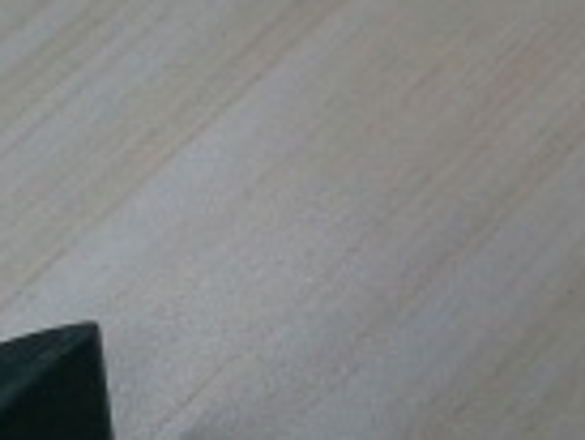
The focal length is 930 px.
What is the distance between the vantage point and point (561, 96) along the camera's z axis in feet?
0.39

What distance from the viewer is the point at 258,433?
103mm

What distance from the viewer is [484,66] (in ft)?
0.41

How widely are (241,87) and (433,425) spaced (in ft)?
0.18

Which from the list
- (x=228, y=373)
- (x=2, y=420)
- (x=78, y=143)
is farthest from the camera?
(x=78, y=143)

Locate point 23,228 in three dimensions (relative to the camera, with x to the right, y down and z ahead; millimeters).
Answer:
(-32, 1, 122)

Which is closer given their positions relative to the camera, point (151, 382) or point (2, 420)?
point (2, 420)

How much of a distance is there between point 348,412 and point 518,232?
1.18 inches

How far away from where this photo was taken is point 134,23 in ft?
0.45

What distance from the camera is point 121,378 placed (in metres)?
0.11

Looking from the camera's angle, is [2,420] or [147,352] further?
[147,352]

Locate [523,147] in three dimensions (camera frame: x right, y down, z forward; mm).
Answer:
(29, -9, 116)

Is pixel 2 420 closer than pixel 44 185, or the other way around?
pixel 2 420

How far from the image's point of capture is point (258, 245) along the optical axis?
115mm

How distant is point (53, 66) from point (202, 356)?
0.161ft

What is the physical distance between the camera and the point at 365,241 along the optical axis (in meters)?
0.11

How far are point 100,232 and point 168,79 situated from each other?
2.4cm

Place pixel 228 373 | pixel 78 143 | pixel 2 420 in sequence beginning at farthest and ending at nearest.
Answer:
1. pixel 78 143
2. pixel 228 373
3. pixel 2 420

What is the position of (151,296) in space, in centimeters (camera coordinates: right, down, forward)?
(-1.6, 0.9, 11.4)

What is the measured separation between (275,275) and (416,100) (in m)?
0.03

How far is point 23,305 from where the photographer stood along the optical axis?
0.382ft

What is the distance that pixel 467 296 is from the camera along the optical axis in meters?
0.11
